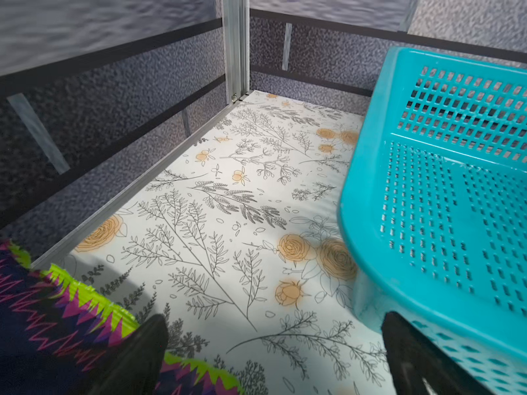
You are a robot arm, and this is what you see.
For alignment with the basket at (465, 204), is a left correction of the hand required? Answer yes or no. no
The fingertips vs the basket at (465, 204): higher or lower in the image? lower
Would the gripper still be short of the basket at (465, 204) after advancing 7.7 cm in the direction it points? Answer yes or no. yes
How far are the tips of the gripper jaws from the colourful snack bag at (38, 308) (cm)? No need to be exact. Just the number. 13
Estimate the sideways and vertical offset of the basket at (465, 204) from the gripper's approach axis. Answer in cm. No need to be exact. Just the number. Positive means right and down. 21, 3
